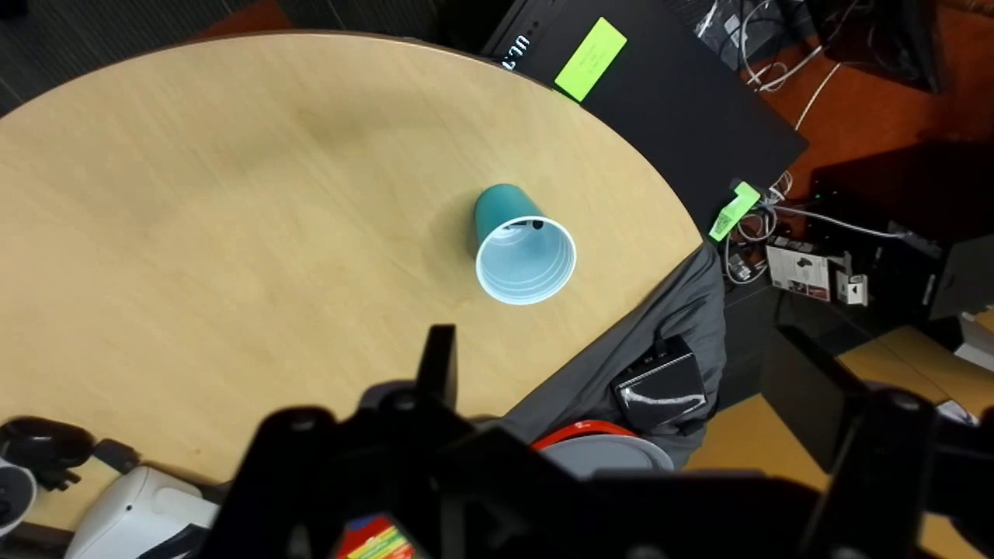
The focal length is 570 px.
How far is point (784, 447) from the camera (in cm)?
181.7
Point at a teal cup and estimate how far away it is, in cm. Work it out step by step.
Location: (526, 249)
Edge pixels: (523, 192), (527, 304)
Apparent size = sqrt((527 - 523)^2 + (304 - 192)^2) = 112 px
Real size ≈ 11.9 cm
Depth = focal length * real size / apparent size = 570 * 11.9 / 112 = 60.6 cm
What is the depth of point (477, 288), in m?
0.694
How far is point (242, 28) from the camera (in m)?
1.109
